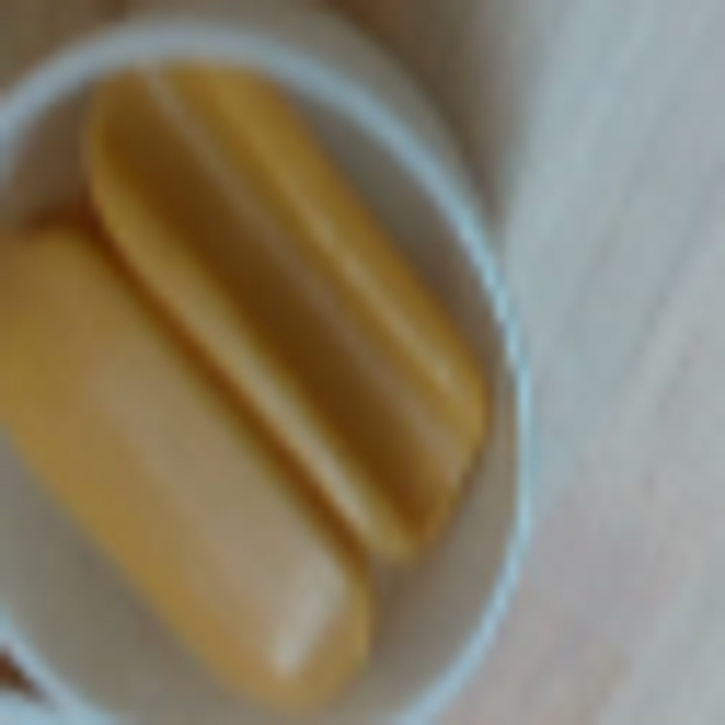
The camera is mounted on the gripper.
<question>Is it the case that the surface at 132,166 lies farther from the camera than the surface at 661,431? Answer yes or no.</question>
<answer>no</answer>
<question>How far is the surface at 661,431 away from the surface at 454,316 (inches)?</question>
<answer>2.2 inches</answer>
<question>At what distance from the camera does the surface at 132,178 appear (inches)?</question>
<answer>10.3 inches</answer>
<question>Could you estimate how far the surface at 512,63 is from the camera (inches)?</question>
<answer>10.8 inches</answer>
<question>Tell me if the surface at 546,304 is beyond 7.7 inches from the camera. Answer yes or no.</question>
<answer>yes</answer>
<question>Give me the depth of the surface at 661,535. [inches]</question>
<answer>12.4 inches</answer>
